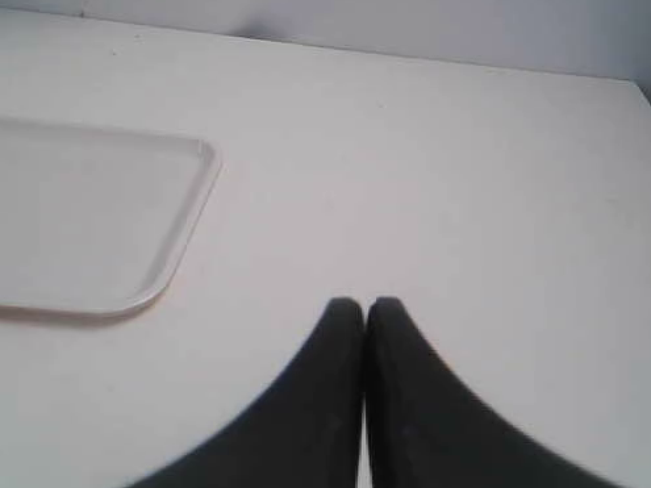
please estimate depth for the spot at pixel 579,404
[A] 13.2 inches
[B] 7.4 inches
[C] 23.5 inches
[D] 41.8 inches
[A] 13.2 inches
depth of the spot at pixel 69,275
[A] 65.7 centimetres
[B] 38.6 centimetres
[B] 38.6 centimetres
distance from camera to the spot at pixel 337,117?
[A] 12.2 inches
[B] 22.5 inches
[B] 22.5 inches
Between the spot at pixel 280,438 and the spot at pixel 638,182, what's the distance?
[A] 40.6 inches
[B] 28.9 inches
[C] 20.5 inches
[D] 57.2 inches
[C] 20.5 inches
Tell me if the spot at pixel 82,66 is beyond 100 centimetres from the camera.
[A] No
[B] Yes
[A] No
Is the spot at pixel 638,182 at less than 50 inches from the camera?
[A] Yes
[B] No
[A] Yes
